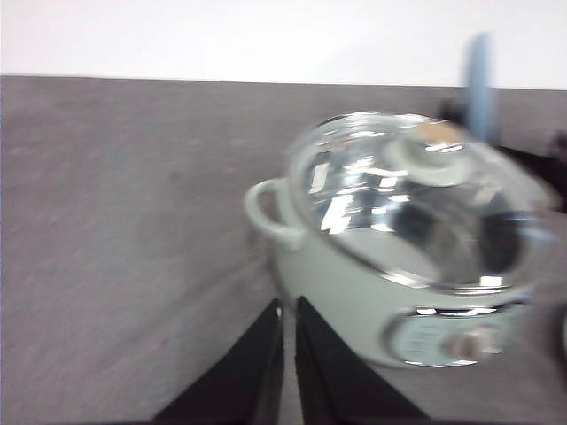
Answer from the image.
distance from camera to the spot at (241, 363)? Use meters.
0.088

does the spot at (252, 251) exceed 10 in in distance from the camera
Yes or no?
yes

